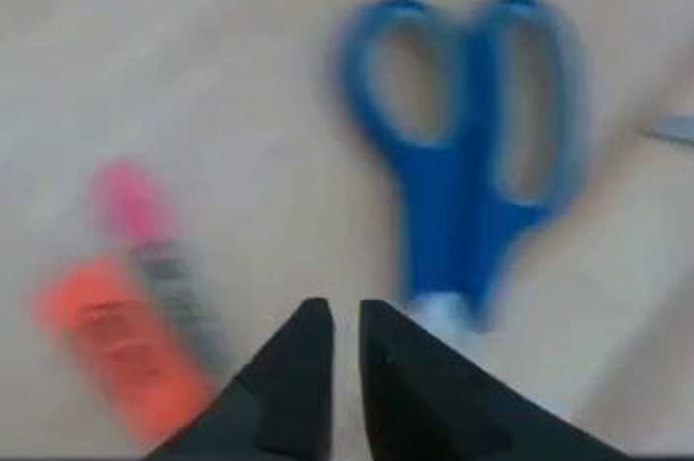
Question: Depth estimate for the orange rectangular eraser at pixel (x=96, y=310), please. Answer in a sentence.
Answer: From where the picture was taken, the orange rectangular eraser at pixel (x=96, y=310) is about 16.2 cm away.

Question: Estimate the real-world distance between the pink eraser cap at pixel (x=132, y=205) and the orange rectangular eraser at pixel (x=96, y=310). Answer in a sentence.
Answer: In the real scene, the pink eraser cap at pixel (x=132, y=205) and the orange rectangular eraser at pixel (x=96, y=310) are separated by 2.9 cm, point to point.

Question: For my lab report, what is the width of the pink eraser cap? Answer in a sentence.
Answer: The pink eraser cap has a width of 1.7 cm.

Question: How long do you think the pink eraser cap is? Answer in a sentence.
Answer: Along its longest axis, the pink eraser cap measures 2.3 cm.

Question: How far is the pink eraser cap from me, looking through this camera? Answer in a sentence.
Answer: From the lens, the pink eraser cap is about 17.1 cm away.

